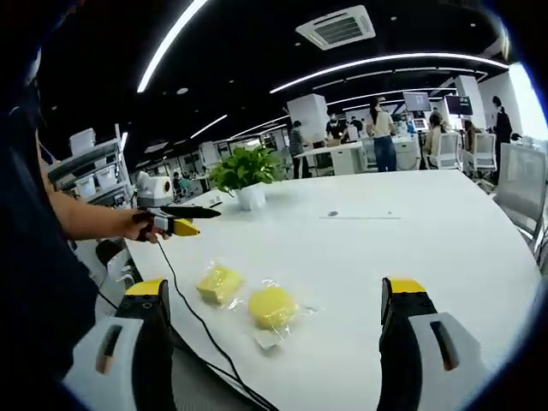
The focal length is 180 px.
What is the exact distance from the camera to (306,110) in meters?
5.239

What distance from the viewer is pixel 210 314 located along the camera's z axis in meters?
0.315

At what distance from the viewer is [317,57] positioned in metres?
2.684

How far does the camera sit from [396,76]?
3.543 meters

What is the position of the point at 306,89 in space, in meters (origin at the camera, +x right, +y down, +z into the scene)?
(0.933, -3.437, 4.695)

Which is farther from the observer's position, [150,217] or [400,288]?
[150,217]

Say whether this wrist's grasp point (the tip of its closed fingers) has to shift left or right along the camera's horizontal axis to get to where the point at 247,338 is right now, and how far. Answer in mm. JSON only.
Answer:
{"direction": "left", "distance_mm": 60}

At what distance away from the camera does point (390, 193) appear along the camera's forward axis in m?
0.654

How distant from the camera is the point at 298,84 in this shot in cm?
421.2

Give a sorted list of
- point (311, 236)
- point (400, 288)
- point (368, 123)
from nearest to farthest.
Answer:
point (400, 288) → point (311, 236) → point (368, 123)

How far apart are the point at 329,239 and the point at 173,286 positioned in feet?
1.581

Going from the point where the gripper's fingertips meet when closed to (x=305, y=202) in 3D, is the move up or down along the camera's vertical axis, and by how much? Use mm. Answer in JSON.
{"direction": "up", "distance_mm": 52}

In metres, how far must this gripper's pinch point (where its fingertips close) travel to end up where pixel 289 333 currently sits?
0.202

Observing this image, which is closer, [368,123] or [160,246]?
[160,246]

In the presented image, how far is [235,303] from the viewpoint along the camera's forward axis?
34.1 cm

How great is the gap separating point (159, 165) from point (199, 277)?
582.1 cm

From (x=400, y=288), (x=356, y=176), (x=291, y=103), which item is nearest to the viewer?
(x=400, y=288)

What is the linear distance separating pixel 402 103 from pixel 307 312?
776.5 centimetres

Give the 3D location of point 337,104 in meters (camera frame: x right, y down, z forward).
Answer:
(2.293, -3.610, 5.675)

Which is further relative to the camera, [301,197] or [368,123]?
[368,123]

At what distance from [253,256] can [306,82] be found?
509.2 cm

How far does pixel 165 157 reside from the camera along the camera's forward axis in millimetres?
4967

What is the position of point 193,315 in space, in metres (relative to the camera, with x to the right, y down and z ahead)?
(-0.183, 0.255, 0.315)

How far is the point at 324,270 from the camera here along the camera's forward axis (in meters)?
0.377

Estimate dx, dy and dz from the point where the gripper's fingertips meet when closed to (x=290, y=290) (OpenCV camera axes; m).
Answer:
(0.020, 0.131, 0.218)

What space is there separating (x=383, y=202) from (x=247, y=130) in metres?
5.563

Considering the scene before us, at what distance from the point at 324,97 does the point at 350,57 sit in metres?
2.907
